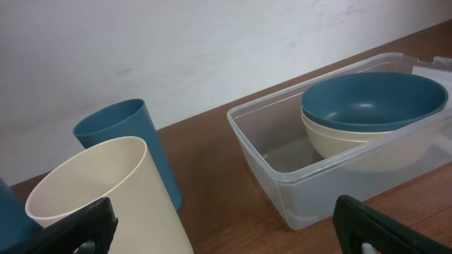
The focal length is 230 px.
How far ahead of your fingertips is the container at (304,180), counting only the way the gripper faces? -> Approximately 0.105 meters.
How far ahead of your fingertips is the blue bowl at (372,101), counting only the way the gripper faces? -> Approximately 0.285 meters.
How far ahead of your fingertips is the blue cup at (120,113), counting only the way the gripper faces? -> Approximately 0.220 meters.
